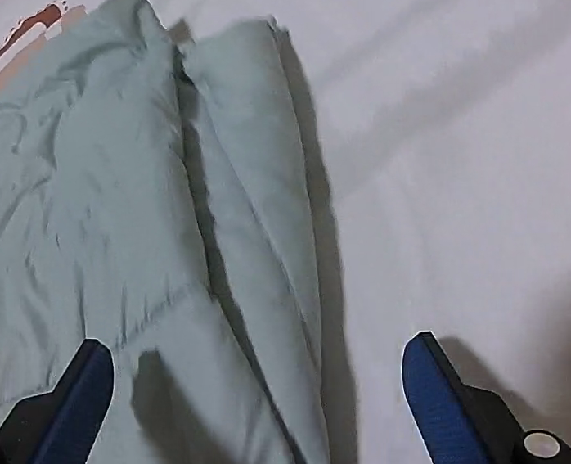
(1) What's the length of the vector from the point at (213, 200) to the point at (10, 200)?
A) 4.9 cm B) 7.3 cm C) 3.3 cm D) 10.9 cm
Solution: D
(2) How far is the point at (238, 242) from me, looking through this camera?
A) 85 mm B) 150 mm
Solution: B
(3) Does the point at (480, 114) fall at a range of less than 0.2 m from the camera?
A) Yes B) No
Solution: A
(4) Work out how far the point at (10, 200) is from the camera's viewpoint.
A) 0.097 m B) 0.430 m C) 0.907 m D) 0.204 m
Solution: D
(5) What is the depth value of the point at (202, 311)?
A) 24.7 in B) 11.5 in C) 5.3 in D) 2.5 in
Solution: C
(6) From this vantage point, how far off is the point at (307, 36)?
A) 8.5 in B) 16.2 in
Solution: A
